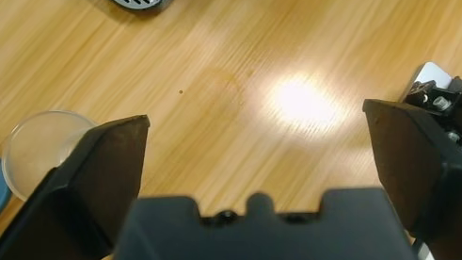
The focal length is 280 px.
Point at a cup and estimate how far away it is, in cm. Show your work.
Pixel: (43, 150)
Edges: (4, 179), (71, 111)
Size in pixels = sqrt((71 - 4)^2 + (179 - 111)^2) = 95 px
Actual size: about 6.7 cm
Depth = focal length * actual size / size in pixels = 280 * 6.7 / 95 = 19.7 cm
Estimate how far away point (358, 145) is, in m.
0.333
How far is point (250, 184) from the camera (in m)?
0.309
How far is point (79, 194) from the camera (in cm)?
7.5
